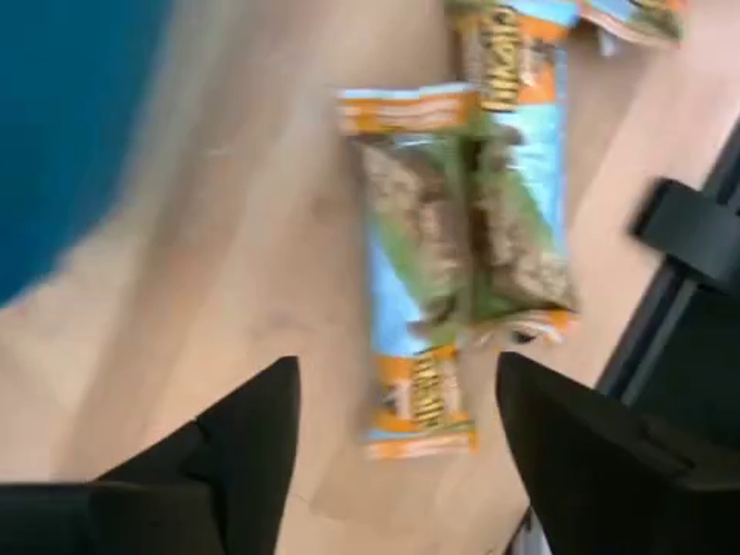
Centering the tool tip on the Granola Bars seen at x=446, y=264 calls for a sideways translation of 2.4 cm right.
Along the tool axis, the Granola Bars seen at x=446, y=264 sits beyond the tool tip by 7.5 cm.
